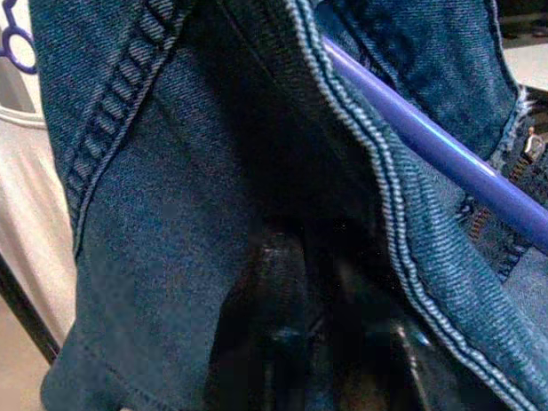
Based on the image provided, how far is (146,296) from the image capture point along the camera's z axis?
12.9cm

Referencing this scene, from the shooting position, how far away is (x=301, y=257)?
0.07m

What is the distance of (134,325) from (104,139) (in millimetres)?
76

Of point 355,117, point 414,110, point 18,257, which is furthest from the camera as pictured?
point 18,257

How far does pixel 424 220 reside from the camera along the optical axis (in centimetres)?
6.5

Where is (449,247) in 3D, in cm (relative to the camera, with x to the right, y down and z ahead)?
(3.2, 0.8, 6.5)

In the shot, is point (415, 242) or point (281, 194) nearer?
point (415, 242)

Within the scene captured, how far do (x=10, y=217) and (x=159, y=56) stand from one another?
58.2 cm

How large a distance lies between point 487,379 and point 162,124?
0.313 ft

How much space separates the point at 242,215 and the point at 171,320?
0.179 feet

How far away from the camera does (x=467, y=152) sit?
91 mm

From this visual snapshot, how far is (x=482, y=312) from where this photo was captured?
0.07m

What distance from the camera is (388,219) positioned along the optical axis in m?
0.07

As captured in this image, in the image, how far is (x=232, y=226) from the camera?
4.26 inches

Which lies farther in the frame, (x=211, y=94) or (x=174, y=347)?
(x=174, y=347)

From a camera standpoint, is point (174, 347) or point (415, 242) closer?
point (415, 242)

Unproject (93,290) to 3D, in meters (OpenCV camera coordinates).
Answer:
(-0.070, 0.033, 0.140)

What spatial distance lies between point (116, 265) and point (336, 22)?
0.10 meters

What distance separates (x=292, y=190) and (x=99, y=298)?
0.311ft

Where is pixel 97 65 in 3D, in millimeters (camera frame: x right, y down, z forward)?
(-46, -36, 93)

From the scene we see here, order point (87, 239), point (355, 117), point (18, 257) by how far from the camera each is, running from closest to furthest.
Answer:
1. point (355, 117)
2. point (87, 239)
3. point (18, 257)

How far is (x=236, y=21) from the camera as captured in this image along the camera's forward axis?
0.249 feet

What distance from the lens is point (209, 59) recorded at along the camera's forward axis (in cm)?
8.7
